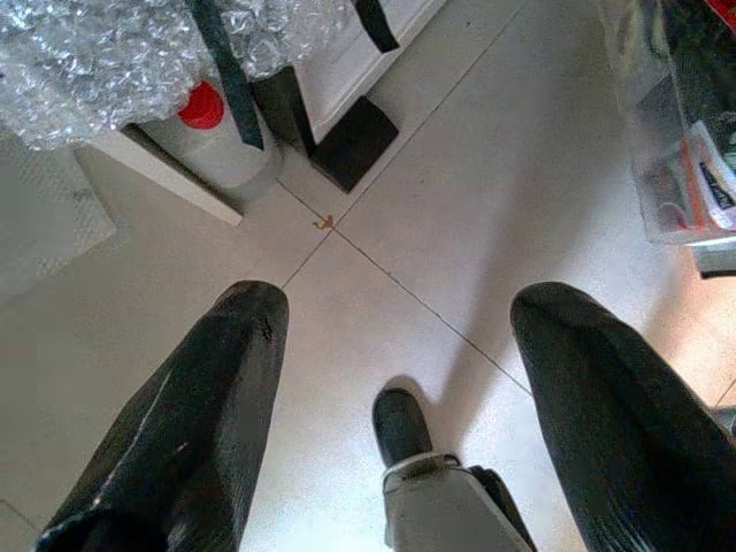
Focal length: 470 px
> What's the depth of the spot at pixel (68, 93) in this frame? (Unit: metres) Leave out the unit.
0.204
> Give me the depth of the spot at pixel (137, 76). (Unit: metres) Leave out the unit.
0.196
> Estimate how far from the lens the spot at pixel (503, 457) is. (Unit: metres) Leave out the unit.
0.653
